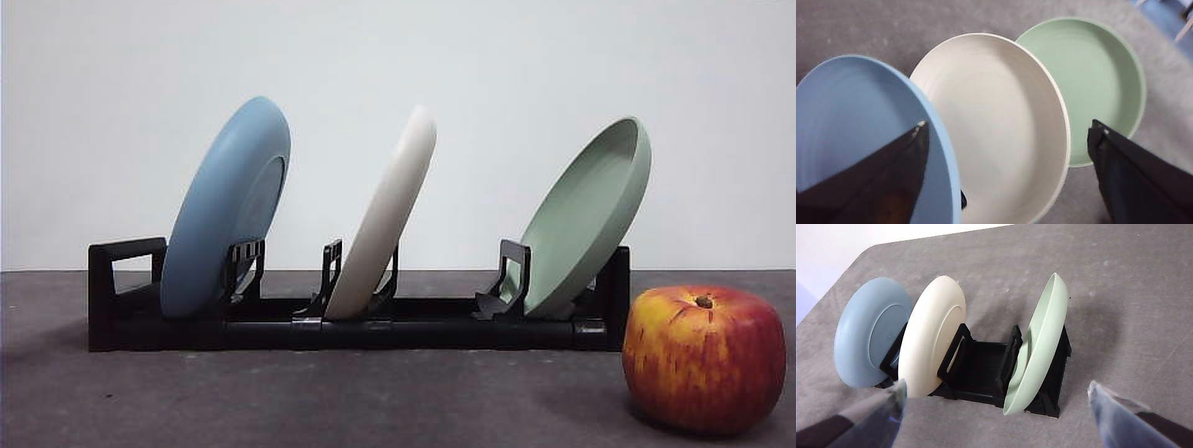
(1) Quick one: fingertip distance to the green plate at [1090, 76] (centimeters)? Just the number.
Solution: 39.0
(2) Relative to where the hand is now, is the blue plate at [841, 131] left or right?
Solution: left
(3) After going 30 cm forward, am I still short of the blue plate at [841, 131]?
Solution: no
